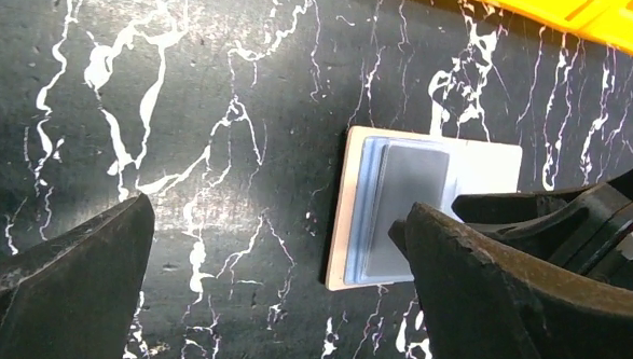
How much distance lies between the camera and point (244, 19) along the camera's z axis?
242 millimetres

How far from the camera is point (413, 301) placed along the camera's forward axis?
13.73 inches

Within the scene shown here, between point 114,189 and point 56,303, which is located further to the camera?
point 114,189

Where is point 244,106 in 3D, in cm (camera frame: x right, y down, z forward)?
(-4.0, -4.0, 25.2)

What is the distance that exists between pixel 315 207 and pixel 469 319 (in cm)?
18.9

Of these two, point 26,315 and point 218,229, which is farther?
point 218,229

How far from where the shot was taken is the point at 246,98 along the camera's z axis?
251 mm

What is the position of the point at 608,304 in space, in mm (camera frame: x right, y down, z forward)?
(42, 18, 71)

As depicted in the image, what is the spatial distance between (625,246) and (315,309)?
7.09 inches

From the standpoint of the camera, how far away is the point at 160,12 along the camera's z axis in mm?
219

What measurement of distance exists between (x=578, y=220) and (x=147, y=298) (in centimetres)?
20.4

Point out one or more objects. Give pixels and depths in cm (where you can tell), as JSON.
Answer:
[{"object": "card", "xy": [404, 210]}, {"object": "holder", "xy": [357, 204], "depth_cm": 29.4}]

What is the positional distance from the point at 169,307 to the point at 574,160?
0.356 metres

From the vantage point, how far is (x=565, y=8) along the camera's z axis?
1.025 ft

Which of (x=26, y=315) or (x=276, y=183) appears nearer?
(x=26, y=315)

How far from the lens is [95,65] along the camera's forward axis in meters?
0.209

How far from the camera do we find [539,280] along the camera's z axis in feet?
0.285

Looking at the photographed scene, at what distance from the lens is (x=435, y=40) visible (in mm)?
312
